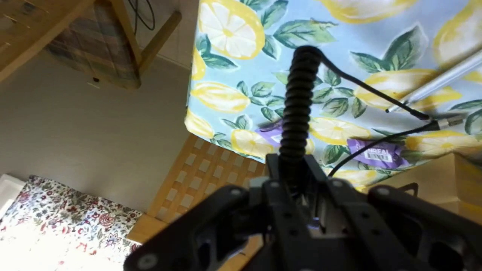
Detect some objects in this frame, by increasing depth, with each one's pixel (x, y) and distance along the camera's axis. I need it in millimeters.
- silver metal rod: [469, 64]; 225 mm
- cardboard box: [450, 182]; 304 mm
- purple snack wrapper: [383, 155]; 353 mm
- purple snack wrapper: [272, 133]; 402 mm
- plaid seat cushion: [96, 43]; 831 mm
- wooden chair: [202, 167]; 881 mm
- floral curtain: [51, 225]; 1005 mm

